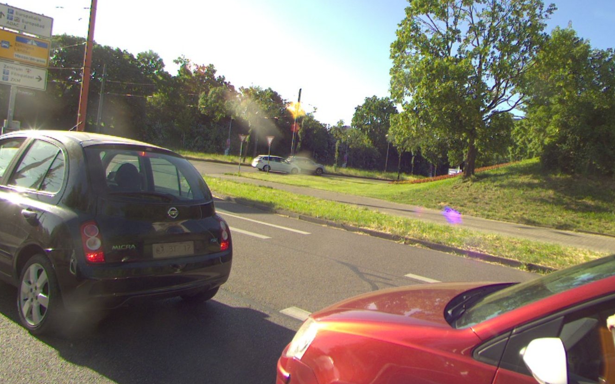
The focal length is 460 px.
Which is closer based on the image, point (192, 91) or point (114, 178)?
point (114, 178)

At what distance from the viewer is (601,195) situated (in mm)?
17338

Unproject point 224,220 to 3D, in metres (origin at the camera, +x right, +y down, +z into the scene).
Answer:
(-0.81, 0.27, 4.64)

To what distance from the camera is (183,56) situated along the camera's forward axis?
3035 inches

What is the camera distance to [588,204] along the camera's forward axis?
16658 millimetres

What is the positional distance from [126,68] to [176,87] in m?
13.4

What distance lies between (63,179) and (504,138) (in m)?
19.1

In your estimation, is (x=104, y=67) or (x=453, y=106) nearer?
(x=453, y=106)

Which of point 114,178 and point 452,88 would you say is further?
point 452,88

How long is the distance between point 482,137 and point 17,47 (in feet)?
68.4

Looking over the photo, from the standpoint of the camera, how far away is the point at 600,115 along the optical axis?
19.1 m

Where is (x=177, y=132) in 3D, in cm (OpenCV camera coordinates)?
(-2034, -919, 7444)

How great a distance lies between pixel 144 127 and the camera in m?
72.2

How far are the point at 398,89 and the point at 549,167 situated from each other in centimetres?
857

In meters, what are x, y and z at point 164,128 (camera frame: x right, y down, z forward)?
(-22.43, -9.75, 74.89)

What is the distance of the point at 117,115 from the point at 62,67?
46.2 feet

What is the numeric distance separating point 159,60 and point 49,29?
5827 centimetres

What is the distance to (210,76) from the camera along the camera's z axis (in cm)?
7732

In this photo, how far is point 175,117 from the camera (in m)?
76.8

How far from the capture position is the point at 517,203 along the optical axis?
60.4 ft

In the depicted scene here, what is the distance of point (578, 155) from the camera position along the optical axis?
19.3 metres

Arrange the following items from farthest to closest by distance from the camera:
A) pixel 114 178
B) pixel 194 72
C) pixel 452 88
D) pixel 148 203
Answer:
pixel 194 72 → pixel 452 88 → pixel 114 178 → pixel 148 203

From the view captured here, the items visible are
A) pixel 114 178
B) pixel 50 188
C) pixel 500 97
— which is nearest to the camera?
pixel 50 188
